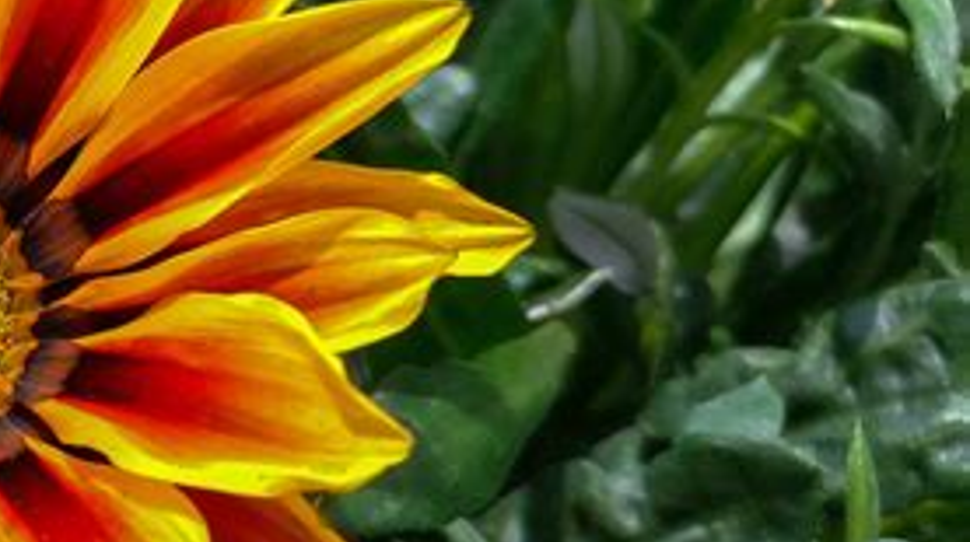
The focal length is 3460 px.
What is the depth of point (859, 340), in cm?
25.9
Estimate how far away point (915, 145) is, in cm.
27.4
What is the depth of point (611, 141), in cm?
29.7
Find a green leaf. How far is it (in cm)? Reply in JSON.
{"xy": [460, 431], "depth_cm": 24.1}
